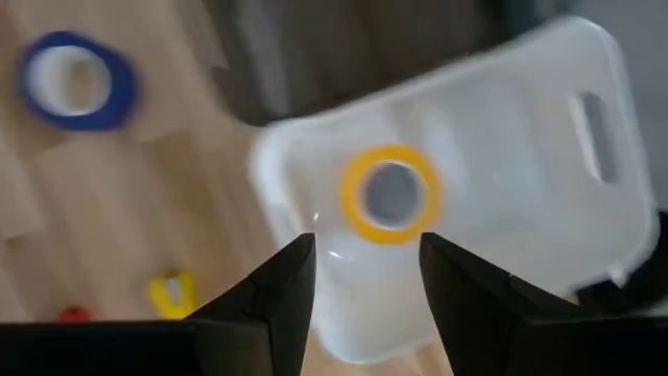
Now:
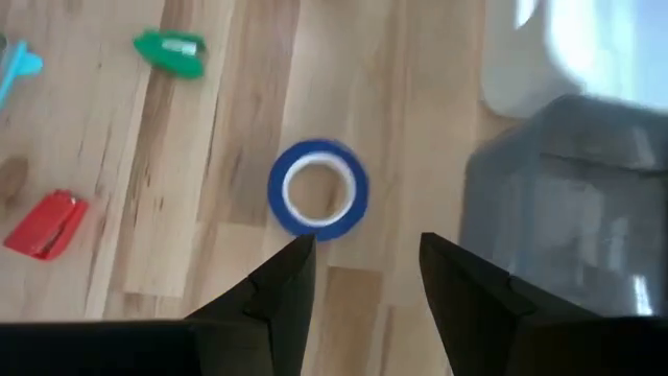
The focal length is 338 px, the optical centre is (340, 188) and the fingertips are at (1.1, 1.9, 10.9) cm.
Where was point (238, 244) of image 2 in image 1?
[58, 167]
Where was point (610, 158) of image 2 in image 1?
out of view
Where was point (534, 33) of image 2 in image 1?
out of view
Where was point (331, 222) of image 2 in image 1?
[99, 109]
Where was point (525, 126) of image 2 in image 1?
out of view
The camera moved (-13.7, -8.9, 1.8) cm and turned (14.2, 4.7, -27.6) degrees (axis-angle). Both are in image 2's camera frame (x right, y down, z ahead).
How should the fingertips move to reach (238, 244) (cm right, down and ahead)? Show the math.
In image 1: (58, 167)
Lens distortion: small
Corrected for the turn = (58, 167) rotated by (-14.2, -4.7, 27.6) degrees = (44, 108)
Shift in x = 44 - 238 = -194 px
Pixels from centre = 44 - 340 = -296 px
Depth = (focal length * move right - pixels from centre * move ahead) / shift = (338 * (-13.7) - (-296) * 1.8) / (-194) = (-4630.6 - (-532.8)) / (-194) = -4097.8 / (-194) = 21.1 cm
Right of the camera = (x - centre x) * depth / focal length = (238 - 340) * 21.1 / 338 = -6.4 cm
Down from the camera = (y - centre y) * depth / focal length = (244 - 188) * 21.1 / 338 = 3.5 cm
From the fingertips = (right, down, depth) - fingertips = (-6.4, 3.5, 21.1) - (1.1, 1.9, 10.9) = (-7.5, 1.6, 10.2) cm
Between the fingers? no
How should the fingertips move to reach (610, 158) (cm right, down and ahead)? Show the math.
In image 1: out of view, so can't triangulate
Depth by eye ~ 25.6 cm
Right of the camera ~ 20.7 cm
Down from the camera ~ -2.4 cm
From the fingertips = (right, down, depth) - fingertips = (20.7, -2.4, 25.6) - (1.1, 1.9, 10.9) = (19.6, -4.3, 14.7) cm
Between the fingers? no
